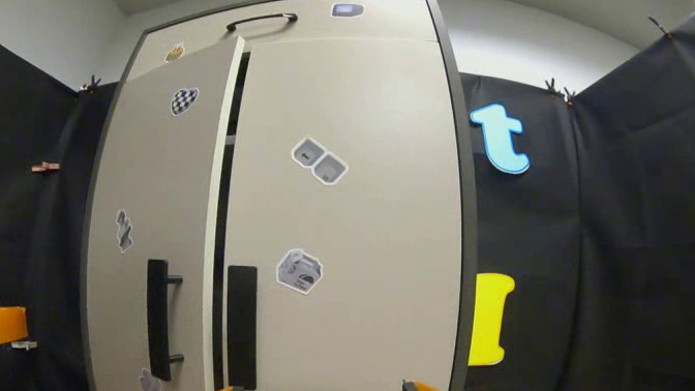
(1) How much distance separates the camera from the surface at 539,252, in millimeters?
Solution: 909
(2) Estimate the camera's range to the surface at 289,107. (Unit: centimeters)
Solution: 39.1
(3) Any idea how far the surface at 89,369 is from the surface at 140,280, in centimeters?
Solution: 23.9
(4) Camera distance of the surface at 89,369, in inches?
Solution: 13.0
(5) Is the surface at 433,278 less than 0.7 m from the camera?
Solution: yes
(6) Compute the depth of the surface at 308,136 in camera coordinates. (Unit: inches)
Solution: 14.9
